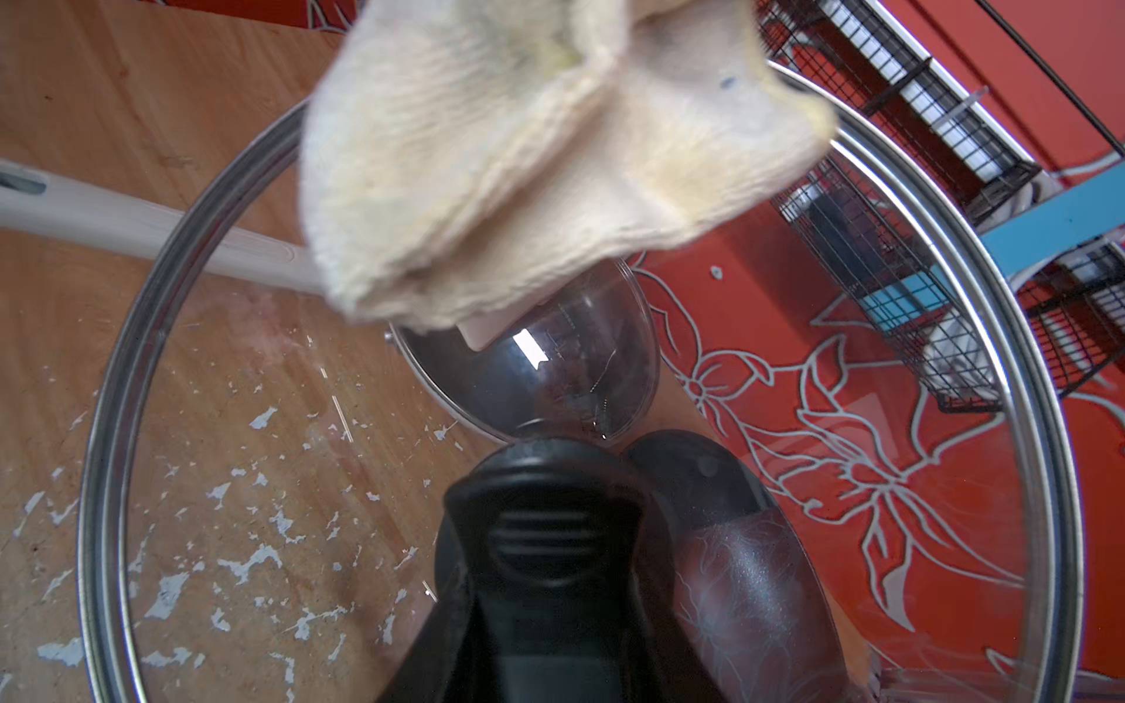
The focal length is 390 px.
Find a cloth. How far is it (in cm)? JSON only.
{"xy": [525, 140], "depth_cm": 7.9}
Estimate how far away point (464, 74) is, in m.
0.081
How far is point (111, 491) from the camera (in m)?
0.132
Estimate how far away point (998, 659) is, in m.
0.503
